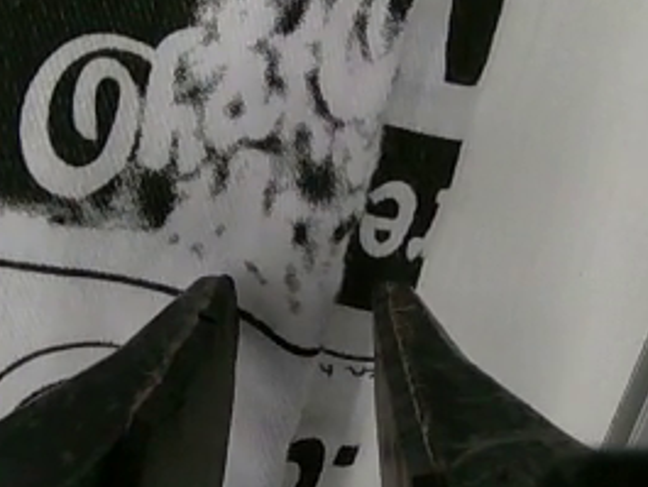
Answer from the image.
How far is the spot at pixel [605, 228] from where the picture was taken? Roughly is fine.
16 cm.
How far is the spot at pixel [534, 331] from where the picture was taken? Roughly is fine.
17 cm.
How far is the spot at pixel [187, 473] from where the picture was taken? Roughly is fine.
11 cm.
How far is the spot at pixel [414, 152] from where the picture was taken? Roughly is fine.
15 cm.
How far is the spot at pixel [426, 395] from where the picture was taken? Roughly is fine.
10 cm.
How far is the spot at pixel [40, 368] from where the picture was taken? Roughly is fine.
16 cm.
